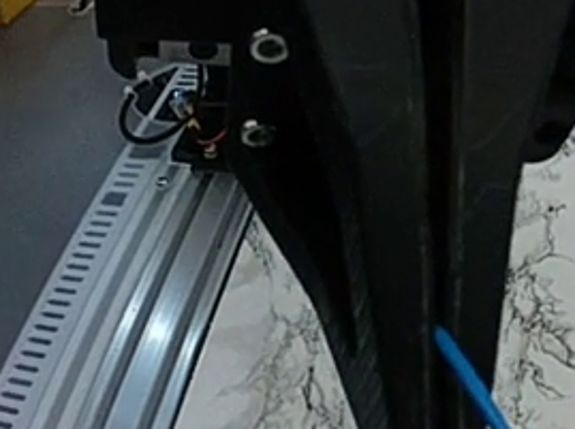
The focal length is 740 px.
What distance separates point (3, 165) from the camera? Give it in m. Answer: 0.62m
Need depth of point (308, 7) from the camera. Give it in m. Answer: 0.09m
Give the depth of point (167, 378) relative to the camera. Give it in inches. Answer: 18in
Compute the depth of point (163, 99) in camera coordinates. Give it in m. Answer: 0.66m
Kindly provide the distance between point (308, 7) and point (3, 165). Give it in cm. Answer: 59cm
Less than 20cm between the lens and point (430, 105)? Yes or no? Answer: yes
